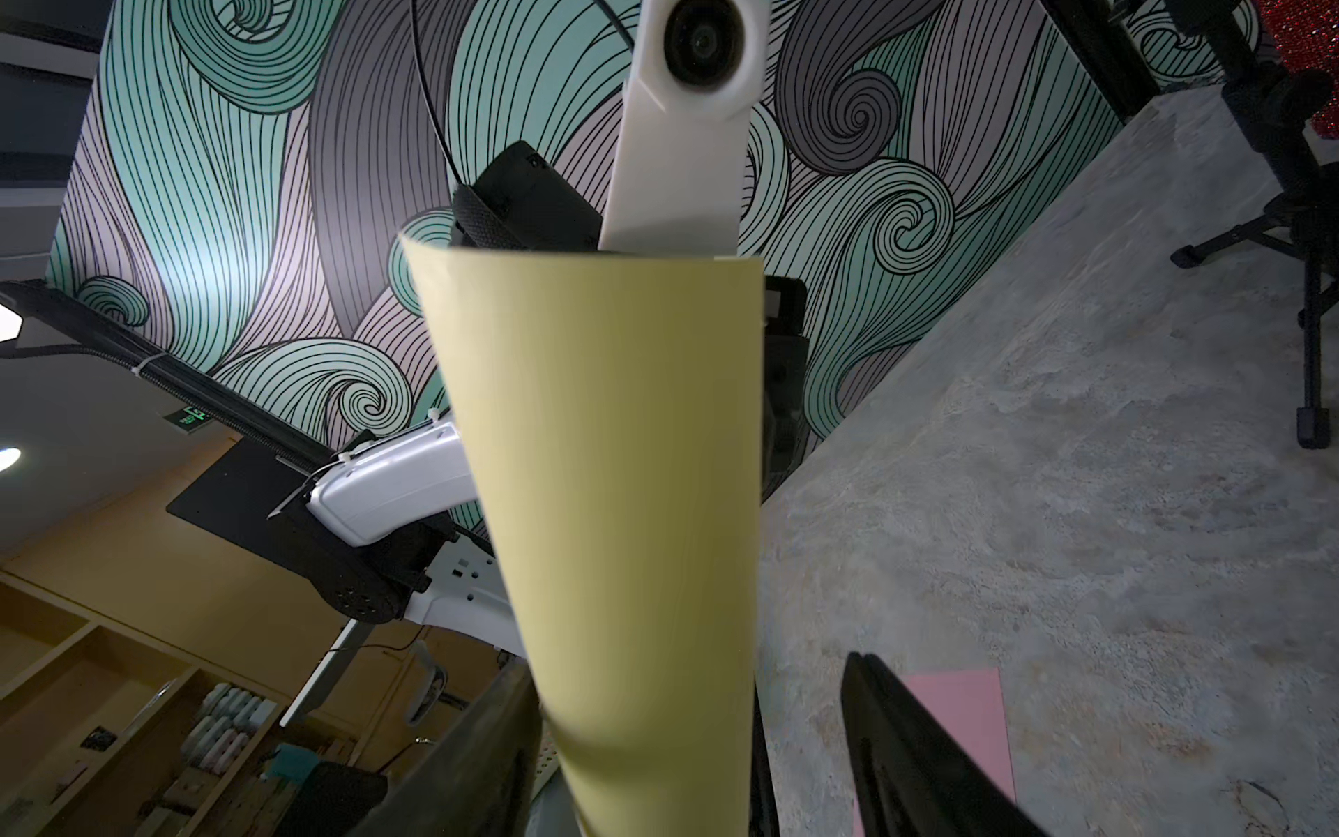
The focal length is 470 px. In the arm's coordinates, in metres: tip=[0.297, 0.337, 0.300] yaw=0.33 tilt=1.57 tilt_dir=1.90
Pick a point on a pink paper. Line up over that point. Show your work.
Pink paper: pixel (959, 695)
Where the gripper would land: (734, 710)
Error right in the picture ≈ -0.057 m (measured in the arm's xy plane; from this camera angle, the point appears right of the landing spot)
Error up in the picture ≈ 0.159 m
Picture right, in the arm's axes = (cos(yaw), sin(yaw)) = (cos(0.33), sin(0.33)) = (0.946, 0.324)
Picture up, in the arm's axes = (-sin(yaw), cos(yaw)) = (-0.324, 0.946)
Move = error right * picture right + error up * picture up = -0.057 * (0.946, 0.324) + 0.159 * (-0.324, 0.946) = (-0.105, 0.132) m
New position = tip + move = (0.297, 0.337) + (-0.105, 0.132) = (0.192, 0.469) m
Length of the move = sqrt((-0.105)^2 + 0.132^2) = 0.169 m
Already lined up (within 0.02 m)? 0.169 >= 0.02, so no
